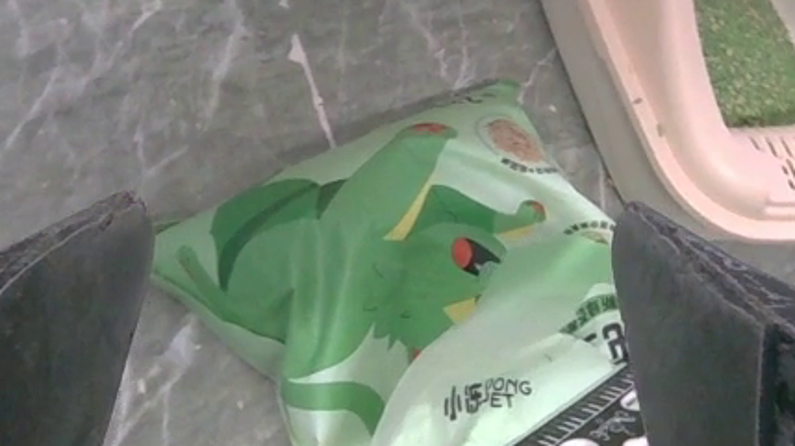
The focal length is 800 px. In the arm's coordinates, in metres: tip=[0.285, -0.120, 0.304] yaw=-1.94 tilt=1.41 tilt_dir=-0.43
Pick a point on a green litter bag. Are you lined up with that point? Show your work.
Green litter bag: at (395, 274)
Where the gripper would land if lowered vertically: (195, 422)
Offset right in the picture: about 0.072 m
Offset up in the picture: about 0.057 m
Picture right, in the arm's axes = (cos(yaw), sin(yaw)) = (cos(-1.94), sin(-1.94)) = (-0.361, -0.933)
Picture up, in the arm's axes = (-sin(yaw), cos(yaw)) = (0.933, -0.361)
Move = offset right * picture right + offset up * picture up = 0.072 * (-0.361, -0.933) + 0.057 * (0.933, -0.361) = (0.027, -0.088) m
Goal = tip + move = (0.285, -0.120) + (0.027, -0.088) = (0.312, -0.208) m
Length of the move = sqrt(0.027^2 + (-0.088)^2) = 0.092 m
Lined up (within 0.02 m)? 0.092 >= 0.02, so no
